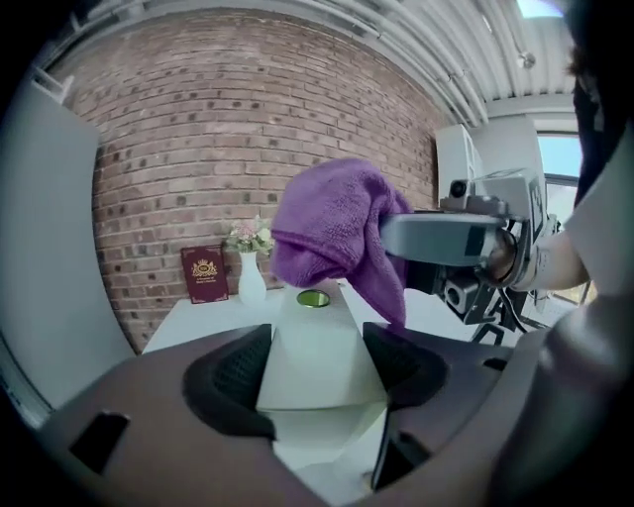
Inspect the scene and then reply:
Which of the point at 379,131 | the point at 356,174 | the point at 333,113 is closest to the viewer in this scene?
the point at 356,174

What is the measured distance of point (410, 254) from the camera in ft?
0.27

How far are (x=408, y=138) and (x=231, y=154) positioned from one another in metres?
1.18

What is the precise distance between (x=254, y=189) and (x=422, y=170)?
1259 millimetres

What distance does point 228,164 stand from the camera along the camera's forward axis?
0.49m

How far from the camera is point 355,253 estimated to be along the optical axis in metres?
0.07

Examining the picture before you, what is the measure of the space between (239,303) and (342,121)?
0.99m

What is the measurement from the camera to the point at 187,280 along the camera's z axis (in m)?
0.47

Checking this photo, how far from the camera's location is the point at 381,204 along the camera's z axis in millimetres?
76

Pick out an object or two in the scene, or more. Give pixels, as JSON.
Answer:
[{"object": "pale green flat slab", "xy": [319, 361]}]

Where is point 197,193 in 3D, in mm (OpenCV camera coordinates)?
(-456, -226, 464)

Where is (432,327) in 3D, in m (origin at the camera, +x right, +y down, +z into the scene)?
(0.377, 0.244, 0.387)

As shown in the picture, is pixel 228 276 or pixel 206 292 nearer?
pixel 206 292

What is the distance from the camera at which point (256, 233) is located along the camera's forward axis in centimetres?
46.5

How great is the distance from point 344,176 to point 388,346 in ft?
0.29

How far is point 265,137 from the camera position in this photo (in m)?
0.52

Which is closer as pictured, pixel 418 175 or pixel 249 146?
pixel 249 146

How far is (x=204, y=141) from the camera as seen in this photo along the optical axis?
0.42 meters
